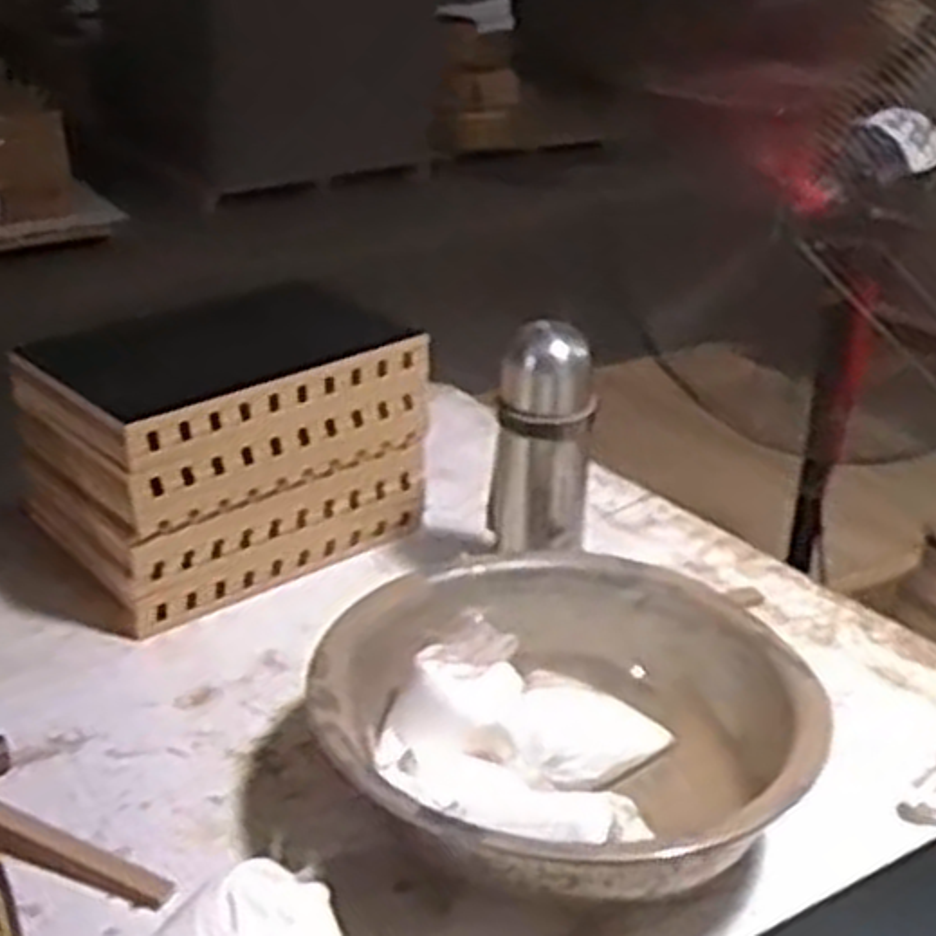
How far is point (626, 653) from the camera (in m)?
0.935
